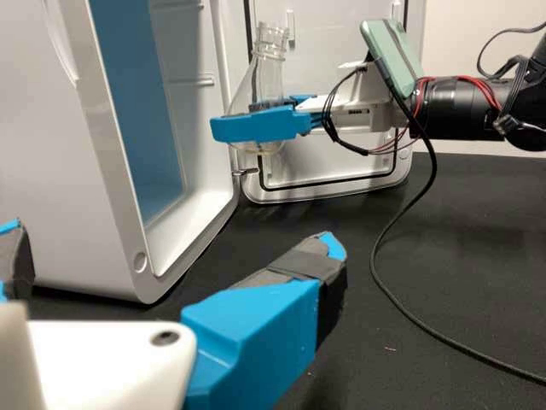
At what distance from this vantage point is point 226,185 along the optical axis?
0.40m

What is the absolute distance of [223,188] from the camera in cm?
40.5

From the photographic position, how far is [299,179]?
443mm

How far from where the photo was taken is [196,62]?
36.5 cm

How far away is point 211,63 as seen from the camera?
14.26 inches

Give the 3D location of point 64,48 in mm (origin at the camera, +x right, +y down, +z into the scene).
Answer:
(-71, -54, 133)

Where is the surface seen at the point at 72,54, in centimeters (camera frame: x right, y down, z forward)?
(-6.9, -5.3, 13.5)

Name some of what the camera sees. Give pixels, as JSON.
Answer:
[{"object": "black cable", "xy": [374, 259]}, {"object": "flask", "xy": [266, 86]}]

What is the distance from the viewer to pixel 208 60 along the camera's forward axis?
36.1 cm

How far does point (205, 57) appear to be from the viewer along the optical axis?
0.36 m

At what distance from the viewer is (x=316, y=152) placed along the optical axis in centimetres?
44.0
